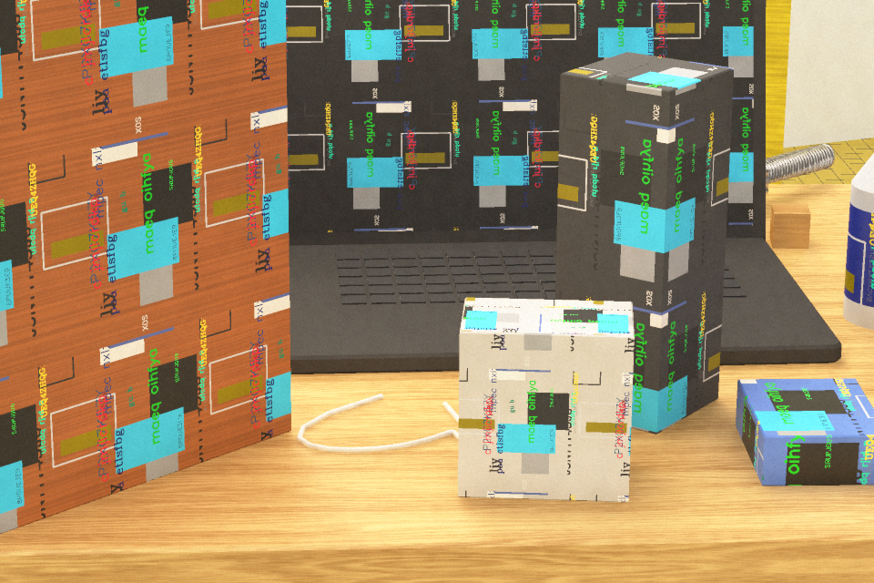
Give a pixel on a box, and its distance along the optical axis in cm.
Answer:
(807, 431), 123.7 cm

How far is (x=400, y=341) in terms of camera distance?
4.660 feet

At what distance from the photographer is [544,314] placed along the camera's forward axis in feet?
4.000

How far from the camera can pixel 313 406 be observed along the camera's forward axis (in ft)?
4.418

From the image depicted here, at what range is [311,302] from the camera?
4.887 feet

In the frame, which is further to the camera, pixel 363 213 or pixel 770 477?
pixel 363 213

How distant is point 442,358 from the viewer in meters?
1.400

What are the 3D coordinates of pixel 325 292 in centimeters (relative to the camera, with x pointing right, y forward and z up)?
(-7.3, 150.9, -0.1)

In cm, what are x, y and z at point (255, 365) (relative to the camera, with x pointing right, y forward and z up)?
(-10.0, 127.7, -4.1)

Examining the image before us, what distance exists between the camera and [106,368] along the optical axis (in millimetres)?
1199

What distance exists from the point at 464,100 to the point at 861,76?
4.041 metres

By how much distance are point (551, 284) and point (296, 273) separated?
0.171 metres

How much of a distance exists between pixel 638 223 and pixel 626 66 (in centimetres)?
9.1

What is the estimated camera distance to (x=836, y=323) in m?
1.494

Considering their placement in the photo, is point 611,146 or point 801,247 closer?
point 611,146

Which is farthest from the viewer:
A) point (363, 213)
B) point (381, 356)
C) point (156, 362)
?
point (363, 213)

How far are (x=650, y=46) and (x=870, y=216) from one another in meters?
0.232

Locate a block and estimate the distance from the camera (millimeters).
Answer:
[789,226], 1646 millimeters

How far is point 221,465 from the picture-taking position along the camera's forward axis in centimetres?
126.1
